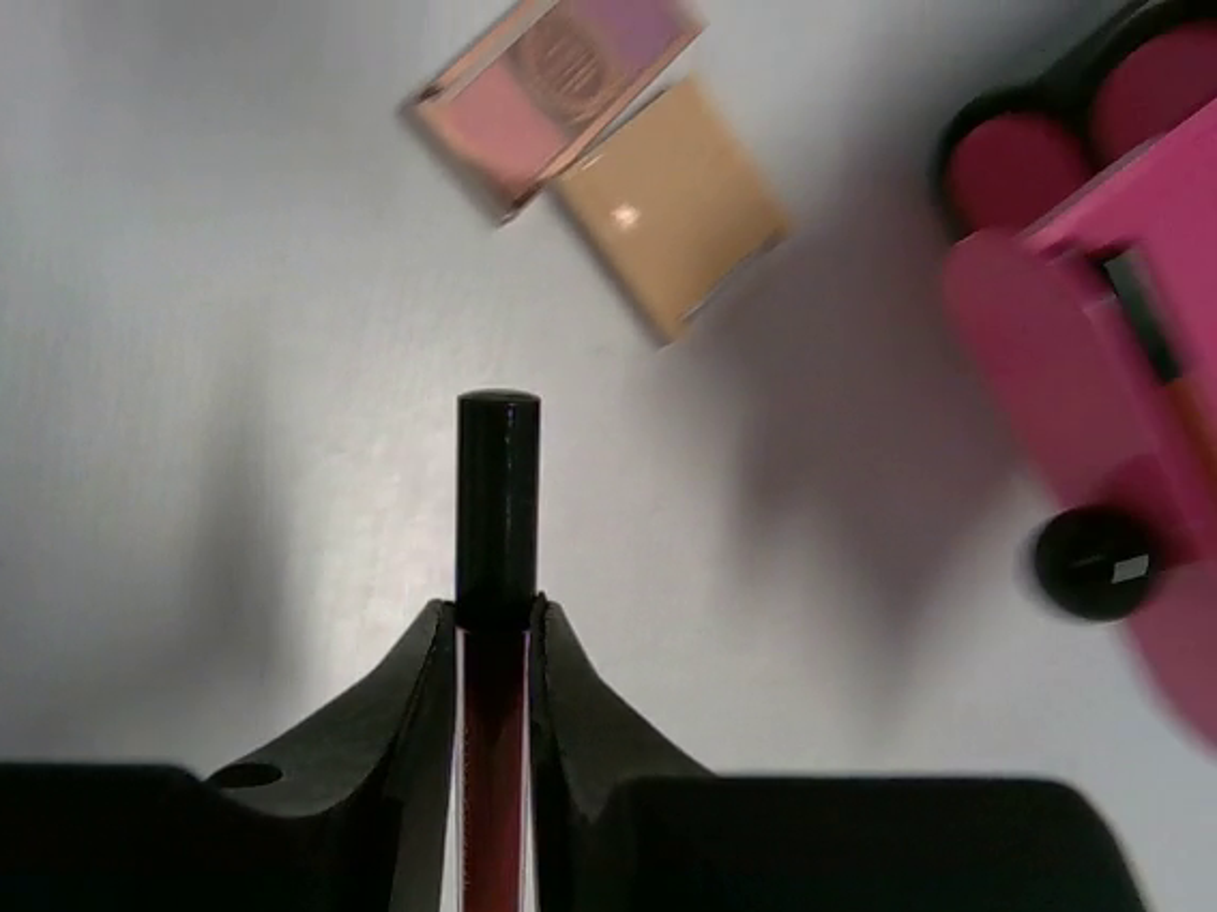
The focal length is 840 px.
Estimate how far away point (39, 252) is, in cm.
22.4
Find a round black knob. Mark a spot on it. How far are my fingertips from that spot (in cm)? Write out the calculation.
Where the fingertips would meet: at (495, 621), depth ≈ 14.9 cm
Round black knob: at (1095, 556), depth ≈ 20.6 cm
Forward = object depth - fingertip depth = 20.6 - 14.9 = 5.7 cm
Right of the fingertips ≈ 14.6 cm
Down from the fingertips ≈ -0.9 cm
Total distance = √(forward² + right² + down²) = √(5.7² + 14.6² + (-0.9)²) = 15.7 cm
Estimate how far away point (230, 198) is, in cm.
24.2
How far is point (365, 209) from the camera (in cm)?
25.7
